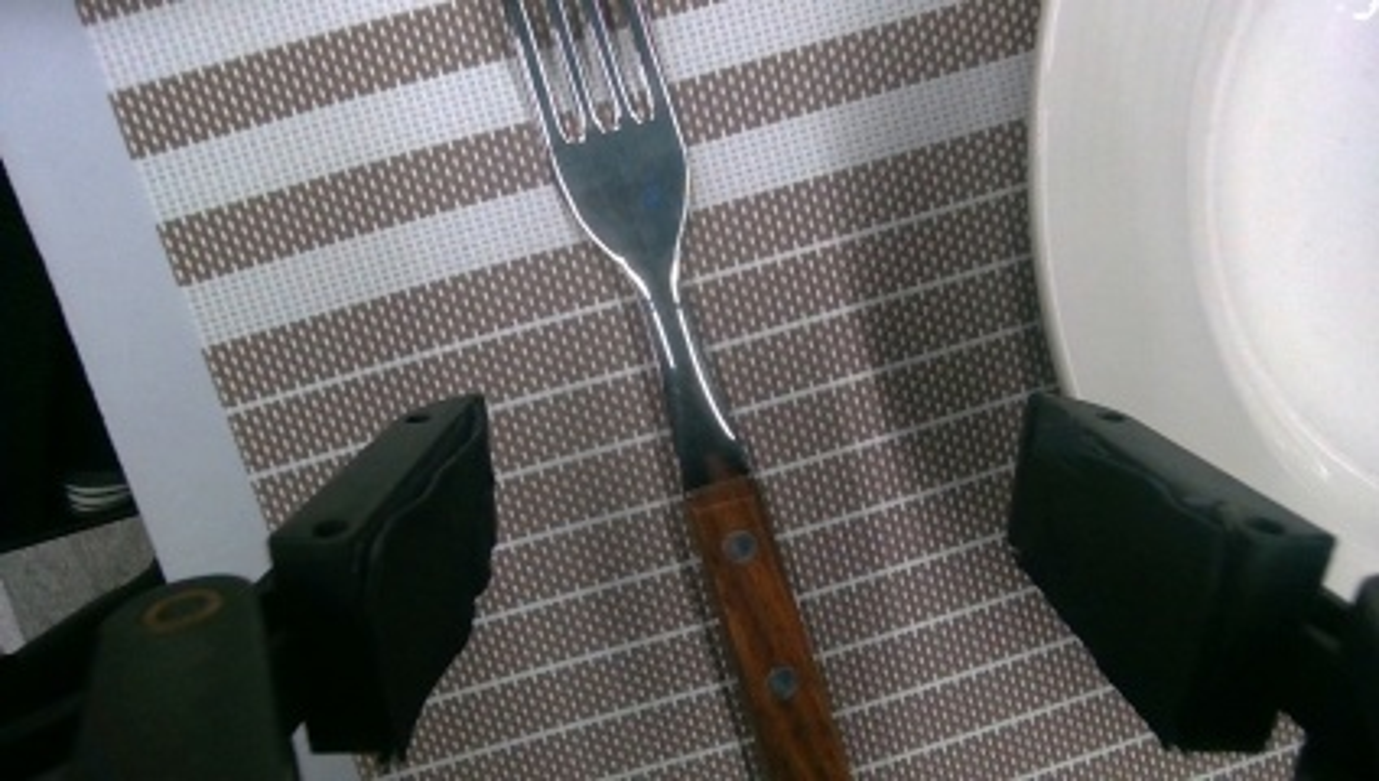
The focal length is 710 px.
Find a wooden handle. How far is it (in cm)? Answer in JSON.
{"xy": [759, 613], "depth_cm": 13.0}
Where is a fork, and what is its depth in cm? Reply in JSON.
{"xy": [619, 164], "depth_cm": 12.6}
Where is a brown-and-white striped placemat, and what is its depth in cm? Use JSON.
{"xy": [395, 281], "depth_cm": 12.6}
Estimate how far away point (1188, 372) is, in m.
0.111
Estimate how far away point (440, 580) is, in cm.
7.8
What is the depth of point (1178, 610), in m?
0.069
